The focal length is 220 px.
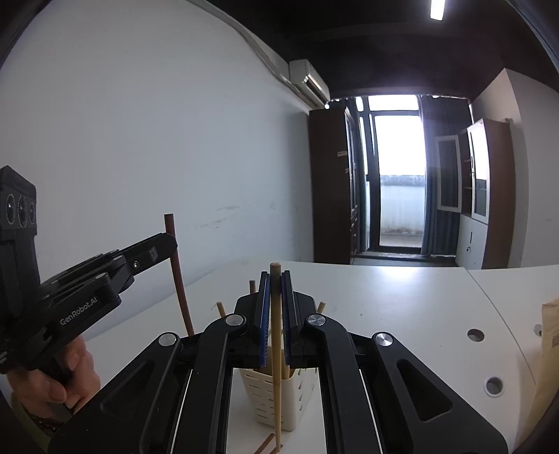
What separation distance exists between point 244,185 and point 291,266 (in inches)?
22.04

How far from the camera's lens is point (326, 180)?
212.3cm

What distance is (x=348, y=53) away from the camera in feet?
5.690

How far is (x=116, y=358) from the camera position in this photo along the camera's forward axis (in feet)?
1.129

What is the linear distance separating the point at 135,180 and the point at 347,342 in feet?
2.648

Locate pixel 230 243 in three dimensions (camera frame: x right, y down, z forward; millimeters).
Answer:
(-260, 76, 1123)

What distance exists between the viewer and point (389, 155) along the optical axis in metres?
2.647

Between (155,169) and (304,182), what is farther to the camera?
(304,182)

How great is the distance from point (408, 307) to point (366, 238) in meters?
2.620

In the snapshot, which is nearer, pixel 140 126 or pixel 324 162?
pixel 140 126

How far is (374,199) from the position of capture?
9.368 feet

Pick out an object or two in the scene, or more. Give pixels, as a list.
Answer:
- brown paper envelope [549,349]
- light wooden chopstick [276,367]

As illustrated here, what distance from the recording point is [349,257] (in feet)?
7.177

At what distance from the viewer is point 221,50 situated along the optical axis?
35.29 inches

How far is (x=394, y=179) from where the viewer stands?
269.3cm

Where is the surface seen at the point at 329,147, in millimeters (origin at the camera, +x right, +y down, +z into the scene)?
(500, -819, 2022)

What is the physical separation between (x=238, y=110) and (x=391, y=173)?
243.0cm

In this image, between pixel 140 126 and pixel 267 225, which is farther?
pixel 267 225
